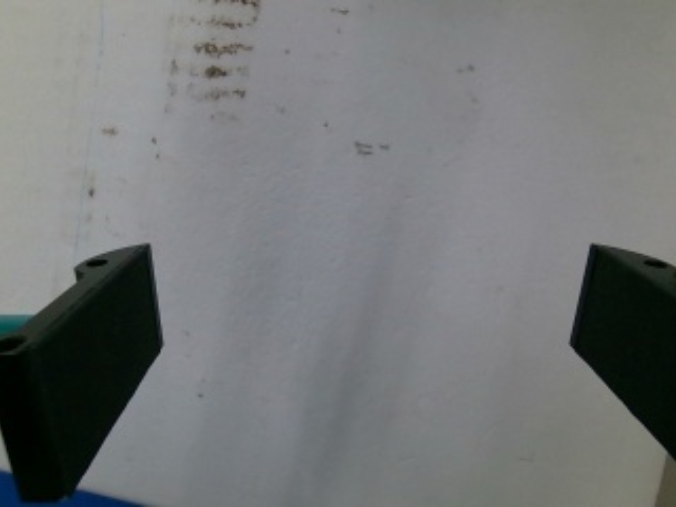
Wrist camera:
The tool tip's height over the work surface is 4 inches.
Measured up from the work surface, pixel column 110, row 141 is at 0 inches.
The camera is 9 inches above the work surface.
